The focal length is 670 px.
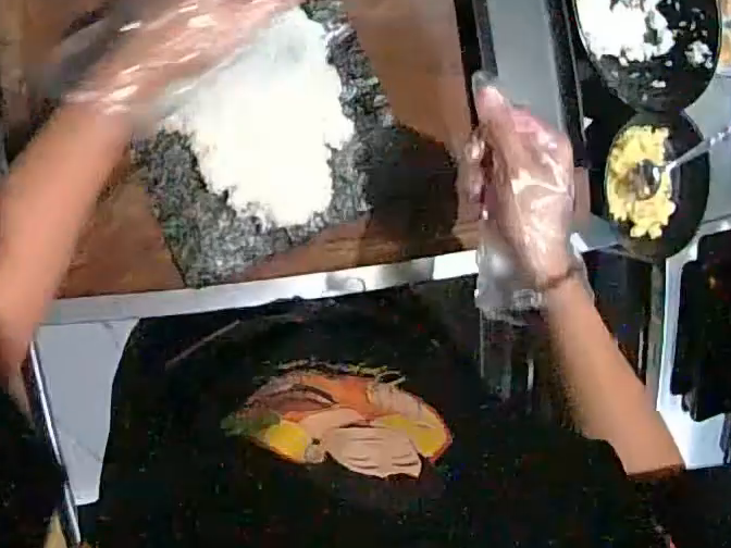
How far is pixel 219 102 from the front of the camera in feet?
1.62

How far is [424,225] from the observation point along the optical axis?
22.19 inches

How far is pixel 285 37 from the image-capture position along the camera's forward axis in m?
0.51

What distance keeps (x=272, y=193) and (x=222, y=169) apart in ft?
0.14

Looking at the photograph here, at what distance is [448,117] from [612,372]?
0.25m

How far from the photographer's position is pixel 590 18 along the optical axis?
0.60 meters

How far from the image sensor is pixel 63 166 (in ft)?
1.08

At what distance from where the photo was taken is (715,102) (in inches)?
26.97

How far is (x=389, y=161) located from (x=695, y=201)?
0.37m

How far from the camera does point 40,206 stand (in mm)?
326

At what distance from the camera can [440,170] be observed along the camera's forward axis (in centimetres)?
55.7

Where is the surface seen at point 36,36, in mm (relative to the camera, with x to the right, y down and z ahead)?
(-257, -184, 455)

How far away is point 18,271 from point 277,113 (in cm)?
25.7

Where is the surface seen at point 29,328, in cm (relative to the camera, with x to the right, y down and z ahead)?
(-17.9, 3.5, 33.0)

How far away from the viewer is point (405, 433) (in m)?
0.34

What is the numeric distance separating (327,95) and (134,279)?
8.39 inches

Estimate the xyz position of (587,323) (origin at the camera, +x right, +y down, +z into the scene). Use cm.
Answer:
(15.0, 3.8, 43.3)
